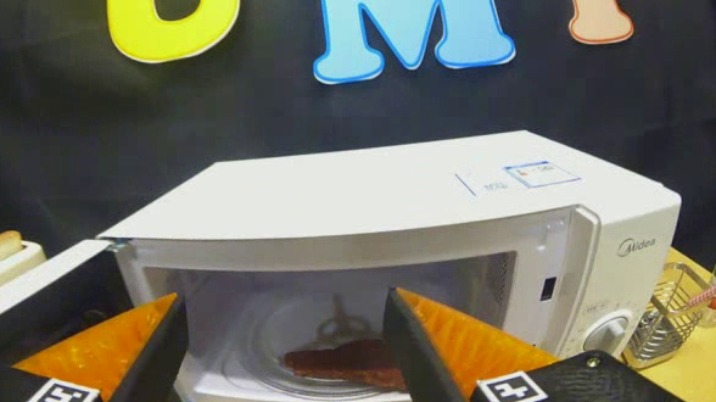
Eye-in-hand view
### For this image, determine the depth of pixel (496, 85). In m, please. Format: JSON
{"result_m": 0.578}

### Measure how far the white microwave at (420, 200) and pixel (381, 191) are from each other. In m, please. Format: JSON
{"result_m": 0.036}

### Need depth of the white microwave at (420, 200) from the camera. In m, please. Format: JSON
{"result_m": 0.248}

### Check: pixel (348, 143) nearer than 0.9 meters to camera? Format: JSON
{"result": true}

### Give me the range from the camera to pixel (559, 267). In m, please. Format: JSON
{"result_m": 0.222}

